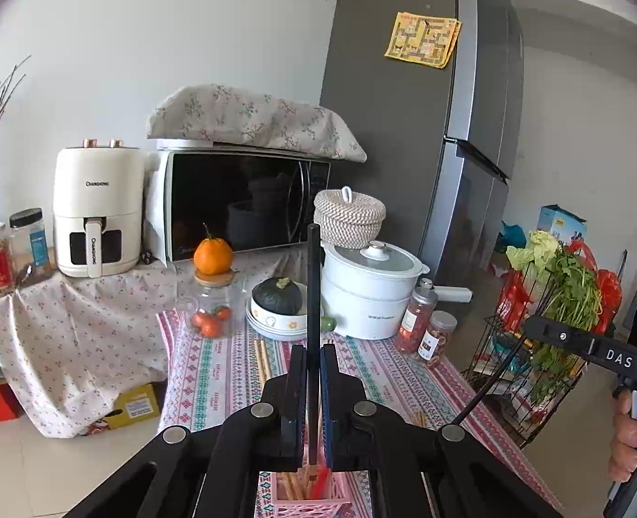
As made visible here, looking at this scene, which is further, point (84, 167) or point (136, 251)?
point (136, 251)

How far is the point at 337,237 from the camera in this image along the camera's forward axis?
647 millimetres

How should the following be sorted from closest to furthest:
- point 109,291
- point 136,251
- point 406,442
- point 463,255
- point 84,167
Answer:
point 406,442, point 84,167, point 109,291, point 136,251, point 463,255

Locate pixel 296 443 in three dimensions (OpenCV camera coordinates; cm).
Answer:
(-0.6, 5.1, 6.7)

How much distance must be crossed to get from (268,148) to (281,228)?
23.5cm

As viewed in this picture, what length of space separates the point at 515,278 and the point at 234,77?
1045 mm

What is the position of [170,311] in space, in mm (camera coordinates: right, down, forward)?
(-374, 127, 642)

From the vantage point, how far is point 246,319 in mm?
635

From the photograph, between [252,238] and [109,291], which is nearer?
[109,291]

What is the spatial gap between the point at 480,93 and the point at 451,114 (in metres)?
0.139

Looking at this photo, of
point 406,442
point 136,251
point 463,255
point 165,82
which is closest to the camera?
point 406,442

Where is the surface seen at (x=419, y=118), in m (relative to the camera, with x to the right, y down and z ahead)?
(0.306, -0.434, 0.759)

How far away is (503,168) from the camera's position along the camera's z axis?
1.058 meters

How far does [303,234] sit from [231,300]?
31.3 cm

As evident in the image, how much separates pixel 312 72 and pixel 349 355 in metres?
1.055

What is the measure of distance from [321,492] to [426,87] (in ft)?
3.217

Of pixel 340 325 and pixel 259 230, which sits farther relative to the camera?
pixel 259 230

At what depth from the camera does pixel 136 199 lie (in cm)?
56.3

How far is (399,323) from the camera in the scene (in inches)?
24.98

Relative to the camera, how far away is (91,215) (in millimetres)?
456

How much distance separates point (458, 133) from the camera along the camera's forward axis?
0.678 meters

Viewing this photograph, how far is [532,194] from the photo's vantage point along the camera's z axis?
2.403 meters

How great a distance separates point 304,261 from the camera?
934 mm
